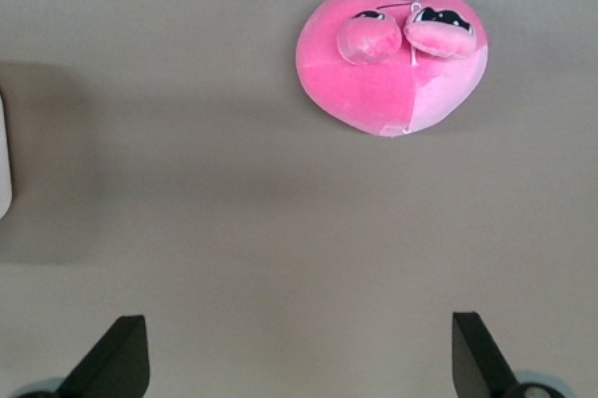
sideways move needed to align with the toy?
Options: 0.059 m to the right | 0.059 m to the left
0.059 m to the right

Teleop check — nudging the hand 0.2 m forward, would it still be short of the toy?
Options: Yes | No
Yes

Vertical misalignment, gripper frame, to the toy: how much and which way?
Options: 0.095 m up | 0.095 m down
0.095 m up

